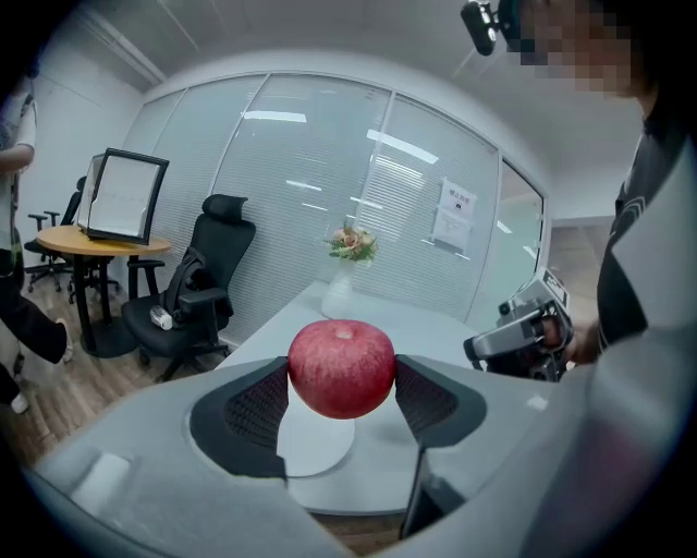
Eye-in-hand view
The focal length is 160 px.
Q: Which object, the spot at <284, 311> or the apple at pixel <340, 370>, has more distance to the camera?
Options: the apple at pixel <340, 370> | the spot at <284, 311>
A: the spot at <284, 311>
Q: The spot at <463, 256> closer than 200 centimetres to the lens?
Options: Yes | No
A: Yes
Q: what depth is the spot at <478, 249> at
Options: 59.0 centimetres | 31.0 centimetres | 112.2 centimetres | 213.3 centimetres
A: 112.2 centimetres
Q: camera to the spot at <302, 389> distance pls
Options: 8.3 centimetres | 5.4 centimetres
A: 8.3 centimetres
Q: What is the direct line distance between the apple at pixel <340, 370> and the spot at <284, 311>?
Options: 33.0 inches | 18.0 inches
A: 18.0 inches
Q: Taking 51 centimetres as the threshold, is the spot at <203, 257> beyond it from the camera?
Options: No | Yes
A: Yes
